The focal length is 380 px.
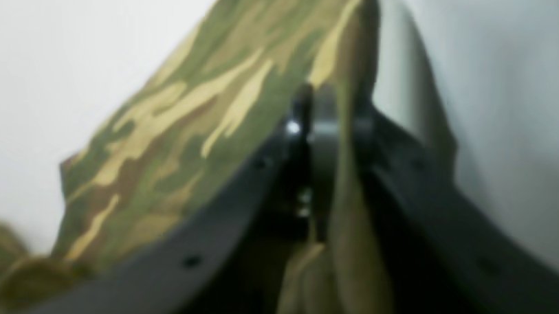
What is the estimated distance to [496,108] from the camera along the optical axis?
0.096 meters

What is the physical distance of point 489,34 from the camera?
102 mm

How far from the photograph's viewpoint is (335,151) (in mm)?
91

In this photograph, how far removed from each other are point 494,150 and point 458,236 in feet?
0.149

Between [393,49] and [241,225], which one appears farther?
[393,49]

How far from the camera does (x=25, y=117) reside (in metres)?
0.294

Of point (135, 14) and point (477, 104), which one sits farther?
point (135, 14)

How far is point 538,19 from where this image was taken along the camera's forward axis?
0.094 meters

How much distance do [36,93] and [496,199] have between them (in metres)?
0.307

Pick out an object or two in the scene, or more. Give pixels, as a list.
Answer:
- sleeve cloth [227, 91]

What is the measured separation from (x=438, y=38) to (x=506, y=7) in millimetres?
21

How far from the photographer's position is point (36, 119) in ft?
0.917

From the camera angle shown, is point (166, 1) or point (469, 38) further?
point (166, 1)

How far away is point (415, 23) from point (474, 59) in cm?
2.5

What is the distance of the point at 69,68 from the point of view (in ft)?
0.882

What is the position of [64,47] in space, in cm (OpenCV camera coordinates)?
(-14.8, -7.7, 28.4)

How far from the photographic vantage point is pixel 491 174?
0.308 ft

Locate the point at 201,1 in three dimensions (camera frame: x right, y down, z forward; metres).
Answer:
(-0.039, -0.079, 0.194)
